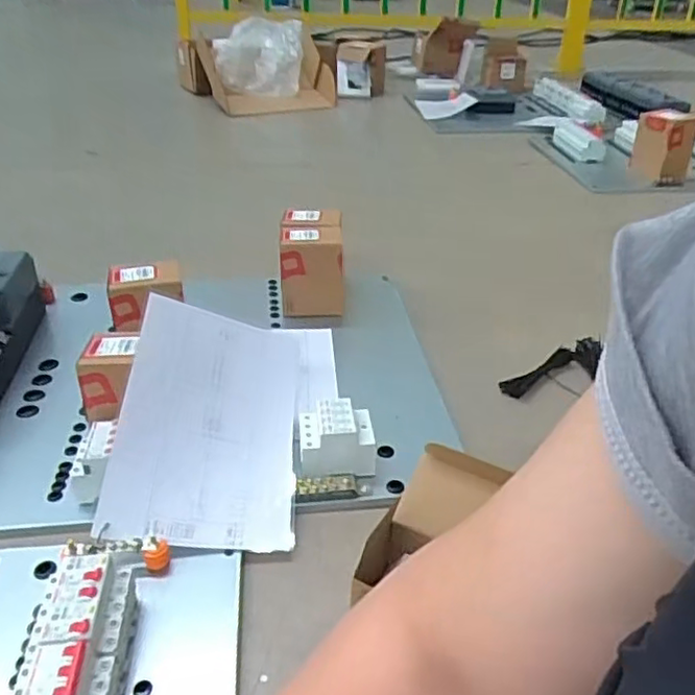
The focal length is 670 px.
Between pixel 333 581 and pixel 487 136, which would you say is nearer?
pixel 333 581

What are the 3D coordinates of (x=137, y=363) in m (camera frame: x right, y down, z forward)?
(-0.254, 0.020, 0.806)

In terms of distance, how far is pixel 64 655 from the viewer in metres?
0.549

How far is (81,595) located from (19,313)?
595mm

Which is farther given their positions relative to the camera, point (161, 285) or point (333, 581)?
point (161, 285)

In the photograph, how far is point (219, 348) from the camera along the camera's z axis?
2.828ft

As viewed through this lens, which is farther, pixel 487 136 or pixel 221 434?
pixel 487 136

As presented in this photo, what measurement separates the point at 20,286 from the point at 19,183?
0.585 m

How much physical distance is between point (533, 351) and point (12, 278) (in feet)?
2.884

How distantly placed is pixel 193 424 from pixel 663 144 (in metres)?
1.493

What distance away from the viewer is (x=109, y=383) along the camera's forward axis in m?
0.810

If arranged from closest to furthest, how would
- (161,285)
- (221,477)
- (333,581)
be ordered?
(333,581) < (221,477) < (161,285)

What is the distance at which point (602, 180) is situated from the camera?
6.396 feet

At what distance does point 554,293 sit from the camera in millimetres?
1154

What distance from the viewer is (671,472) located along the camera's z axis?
182mm

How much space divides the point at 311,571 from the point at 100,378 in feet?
1.125

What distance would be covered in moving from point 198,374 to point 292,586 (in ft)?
0.932

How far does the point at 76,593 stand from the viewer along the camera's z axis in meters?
0.600

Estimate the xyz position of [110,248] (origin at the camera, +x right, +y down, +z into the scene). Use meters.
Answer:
(-0.591, -0.245, 1.660)

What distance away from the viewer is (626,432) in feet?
0.664

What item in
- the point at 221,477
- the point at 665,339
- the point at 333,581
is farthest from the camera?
the point at 221,477

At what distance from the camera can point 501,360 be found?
117.4 centimetres

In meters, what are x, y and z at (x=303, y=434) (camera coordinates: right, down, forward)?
(-0.056, 0.109, 0.837)
